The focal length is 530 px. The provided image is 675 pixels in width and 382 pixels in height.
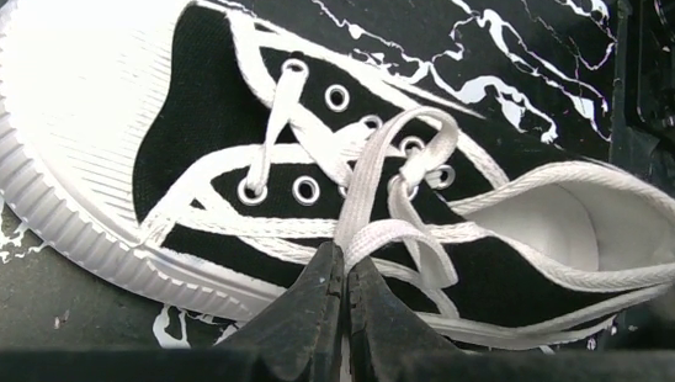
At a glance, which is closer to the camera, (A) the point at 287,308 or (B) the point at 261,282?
(A) the point at 287,308

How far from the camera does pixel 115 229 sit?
143 millimetres

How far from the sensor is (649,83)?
338 millimetres

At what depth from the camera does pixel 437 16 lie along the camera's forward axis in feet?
0.88

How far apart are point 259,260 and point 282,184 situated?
2.3cm

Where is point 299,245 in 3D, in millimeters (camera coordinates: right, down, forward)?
(-11, 16, 157)

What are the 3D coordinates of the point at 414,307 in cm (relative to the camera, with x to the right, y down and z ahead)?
(2.5, 3.8, 17.2)

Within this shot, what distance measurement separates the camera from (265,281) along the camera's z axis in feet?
0.52

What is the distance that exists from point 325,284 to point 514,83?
21.3cm

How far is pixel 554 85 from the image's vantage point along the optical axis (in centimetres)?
30.0

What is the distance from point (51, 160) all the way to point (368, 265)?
3.37 inches

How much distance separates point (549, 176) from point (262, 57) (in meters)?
0.10

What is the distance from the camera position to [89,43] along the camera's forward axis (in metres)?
0.15

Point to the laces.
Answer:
[398, 166]

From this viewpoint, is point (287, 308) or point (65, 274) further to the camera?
point (65, 274)

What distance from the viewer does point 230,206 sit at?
0.501 feet

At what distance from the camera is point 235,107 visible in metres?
0.16

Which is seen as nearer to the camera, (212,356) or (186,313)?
(212,356)

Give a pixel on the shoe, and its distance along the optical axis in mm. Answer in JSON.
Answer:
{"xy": [86, 104], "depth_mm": 143}
